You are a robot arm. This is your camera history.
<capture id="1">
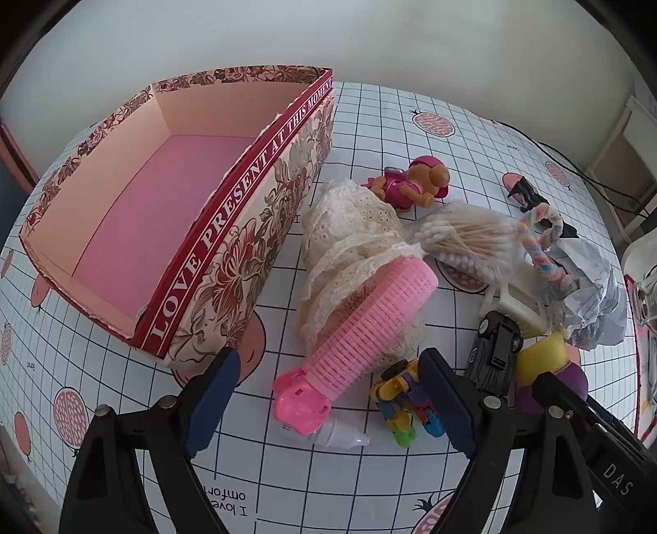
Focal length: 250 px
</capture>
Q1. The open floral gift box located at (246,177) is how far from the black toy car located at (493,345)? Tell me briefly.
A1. Around 17.1 centimetres.

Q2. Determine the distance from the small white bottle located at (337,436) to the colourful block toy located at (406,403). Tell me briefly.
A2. Somewhere around 4.1 centimetres.

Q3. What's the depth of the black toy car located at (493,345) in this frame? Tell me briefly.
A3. The camera is 13.5 centimetres from the black toy car located at (493,345).

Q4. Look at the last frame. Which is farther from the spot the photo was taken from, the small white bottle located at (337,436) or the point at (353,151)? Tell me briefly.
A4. Looks like the point at (353,151).

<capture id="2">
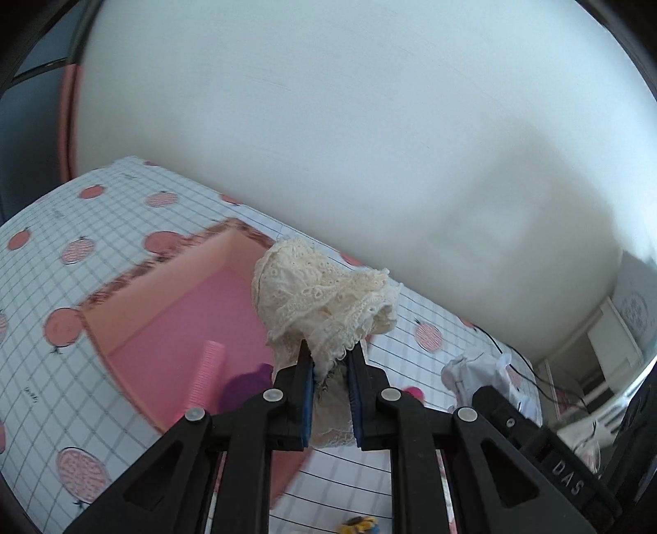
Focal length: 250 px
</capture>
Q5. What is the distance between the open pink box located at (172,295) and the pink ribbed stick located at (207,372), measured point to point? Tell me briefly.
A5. Around 11.5 centimetres.

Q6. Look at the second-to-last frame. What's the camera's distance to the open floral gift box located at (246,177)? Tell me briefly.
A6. Approximately 9.9 centimetres.

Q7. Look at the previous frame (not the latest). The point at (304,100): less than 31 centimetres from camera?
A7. yes

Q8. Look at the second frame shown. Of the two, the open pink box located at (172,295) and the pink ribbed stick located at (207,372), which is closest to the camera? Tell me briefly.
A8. The pink ribbed stick is closest.

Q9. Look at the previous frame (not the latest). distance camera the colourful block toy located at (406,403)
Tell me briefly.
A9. Estimated at 11.6 centimetres.

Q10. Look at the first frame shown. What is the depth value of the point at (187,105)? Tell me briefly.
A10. Estimated at 20.5 centimetres.

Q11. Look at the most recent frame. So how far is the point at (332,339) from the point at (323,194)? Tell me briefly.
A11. Straight line: 44.7 centimetres.

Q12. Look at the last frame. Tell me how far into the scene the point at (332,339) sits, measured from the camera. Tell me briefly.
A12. Maybe 10.2 centimetres.

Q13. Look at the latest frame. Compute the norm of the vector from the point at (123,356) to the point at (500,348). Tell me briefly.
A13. Approximately 68.4 centimetres.

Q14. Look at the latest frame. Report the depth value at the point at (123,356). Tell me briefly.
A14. Maybe 20.3 centimetres.

